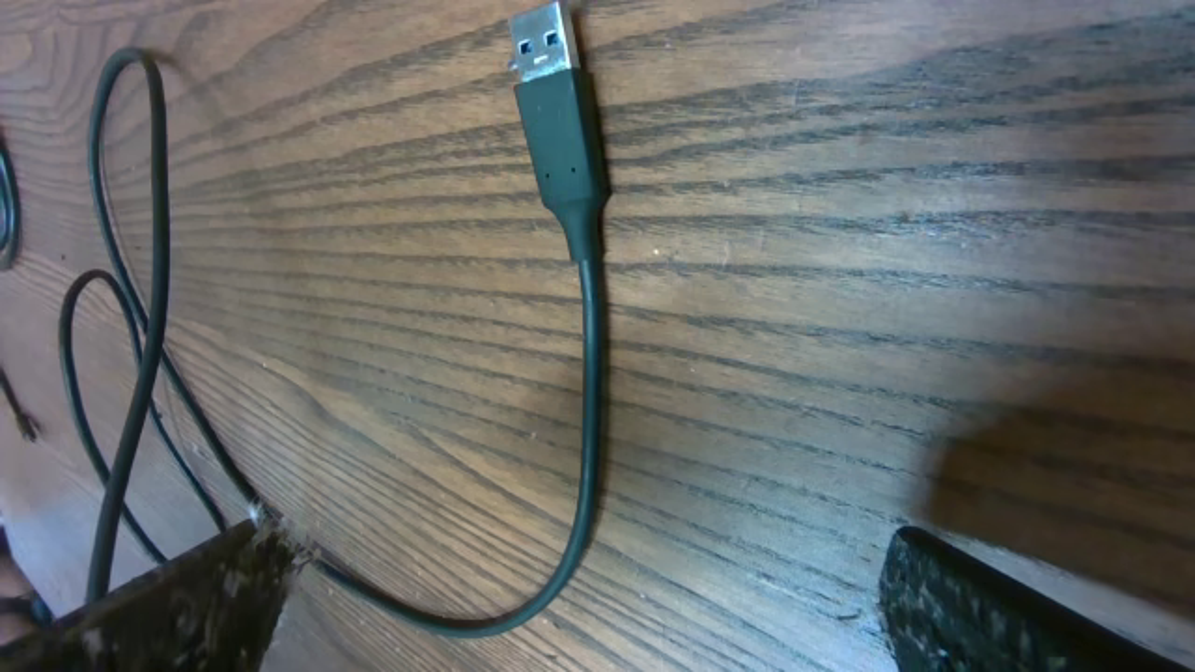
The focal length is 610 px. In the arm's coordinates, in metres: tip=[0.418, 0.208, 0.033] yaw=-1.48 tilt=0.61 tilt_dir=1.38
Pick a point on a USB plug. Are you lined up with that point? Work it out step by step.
USB plug: at (553, 92)
Going straight down, the gripper lands at: (698, 459)
Error right in the image ≈ -0.031 m
Error up in the image ≈ 0.072 m
Image right, in the arm's axes = (cos(yaw), sin(yaw)) = (cos(-1.48), sin(-1.48)) = (0.091, -0.996)
Image up, in the arm's axes = (-sin(yaw), cos(yaw)) = (0.996, 0.091)
Move = error right × image right + error up × image up = -0.031 × (0.091, -0.996) + 0.072 × (0.996, 0.091) = (0.069, 0.037) m
Target = tip + move = (0.418, 0.208) + (0.069, 0.037) = (0.487, 0.245) m
Length of the move = √(0.069² + 0.037²) = 0.078 m
Lined up (within 0.02 m)? 0.078 ≥ 0.02, so no
